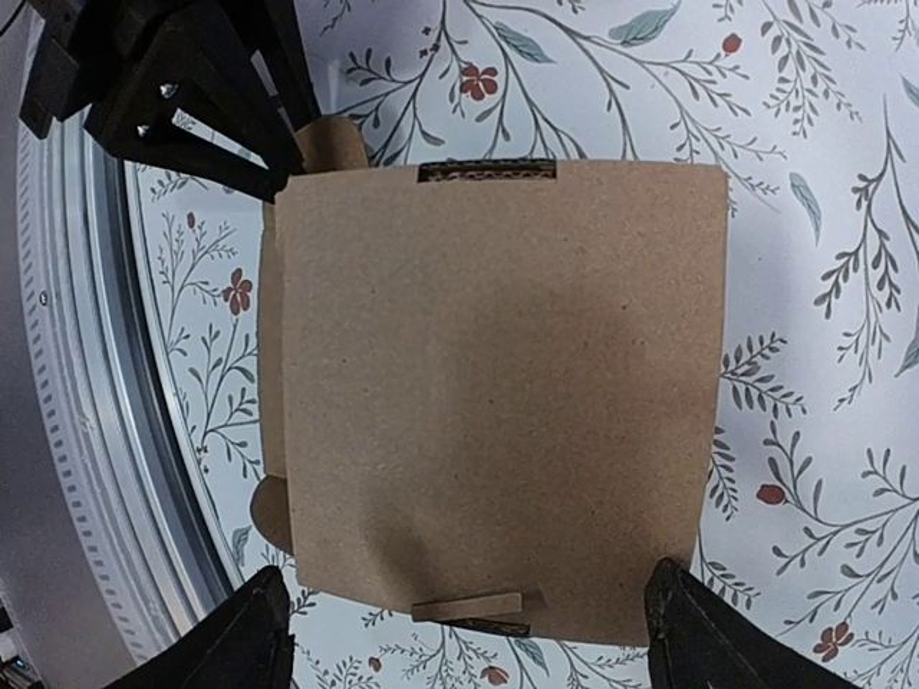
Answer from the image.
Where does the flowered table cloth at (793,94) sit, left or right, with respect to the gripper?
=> right
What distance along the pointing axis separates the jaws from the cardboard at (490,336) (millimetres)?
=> 29 mm
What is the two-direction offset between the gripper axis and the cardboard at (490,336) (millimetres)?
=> right 5 mm / up 46 mm
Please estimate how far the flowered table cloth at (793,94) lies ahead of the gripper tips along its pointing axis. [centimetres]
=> 8.9 cm
